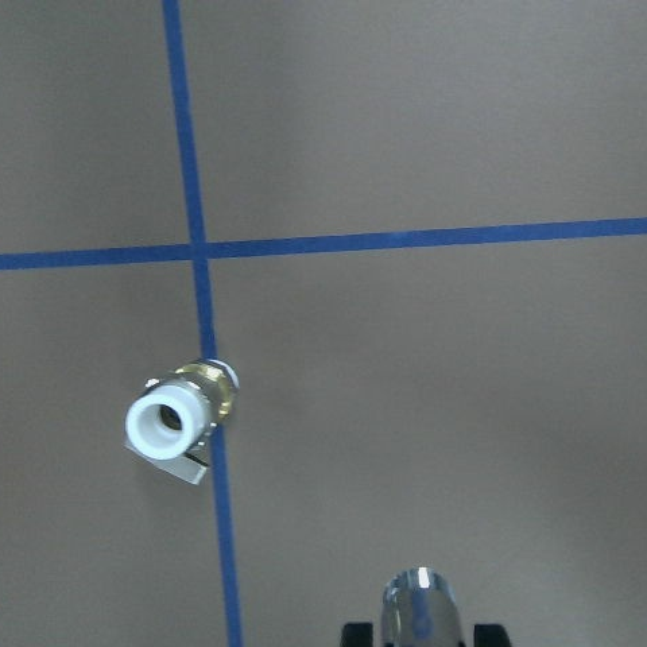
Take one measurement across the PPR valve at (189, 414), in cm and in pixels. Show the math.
Actual size: about 4.0 cm
Endpoints: (142, 394), (216, 426)
Apparent size = sqrt((216 - 142)^2 + (426 - 394)^2) = 81 px
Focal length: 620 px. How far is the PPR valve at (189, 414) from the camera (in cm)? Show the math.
Distance = focal length * actual size / apparent size = 620 * 4.0 / 81 = 30.6 cm
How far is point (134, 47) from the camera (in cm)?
37.3
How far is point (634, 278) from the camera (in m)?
0.37
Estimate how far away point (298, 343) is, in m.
0.39
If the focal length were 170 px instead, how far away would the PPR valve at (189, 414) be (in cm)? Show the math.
Distance = focal length * actual size / apparent size = 170 * 4.0 / 81 = 8.4 cm
